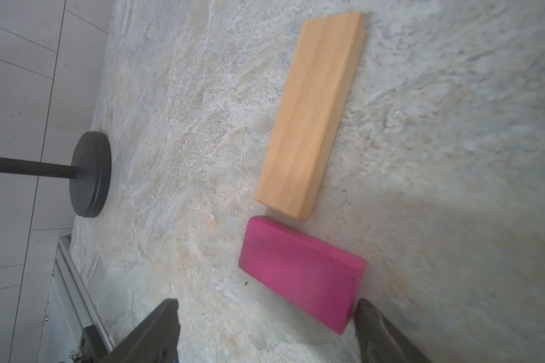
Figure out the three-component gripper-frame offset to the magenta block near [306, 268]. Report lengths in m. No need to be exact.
Right 0.02 metres / up 0.01 metres / forward 0.01 metres
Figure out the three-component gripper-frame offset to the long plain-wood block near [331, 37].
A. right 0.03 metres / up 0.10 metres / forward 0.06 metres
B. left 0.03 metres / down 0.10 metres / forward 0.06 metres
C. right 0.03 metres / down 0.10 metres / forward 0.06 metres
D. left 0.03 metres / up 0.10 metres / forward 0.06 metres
A.
